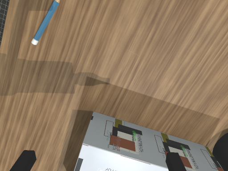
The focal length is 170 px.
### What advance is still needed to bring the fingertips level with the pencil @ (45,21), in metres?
0.162 metres

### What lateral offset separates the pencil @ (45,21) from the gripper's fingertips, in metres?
0.092 metres left

